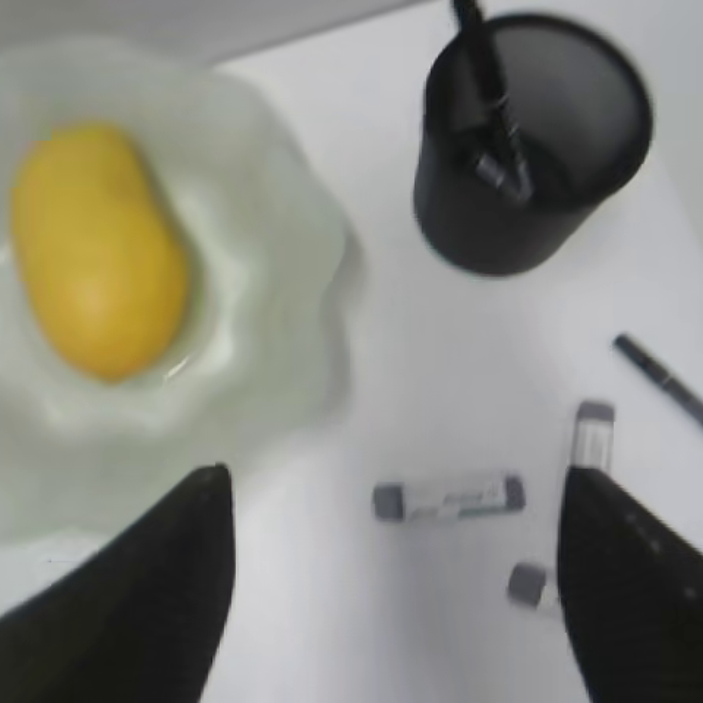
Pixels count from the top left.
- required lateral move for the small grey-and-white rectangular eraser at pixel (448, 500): Right
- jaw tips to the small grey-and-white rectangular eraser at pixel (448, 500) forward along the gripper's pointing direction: 0.170 m
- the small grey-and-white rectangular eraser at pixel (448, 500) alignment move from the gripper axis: Right: 0.027 m, down: 0.110 m
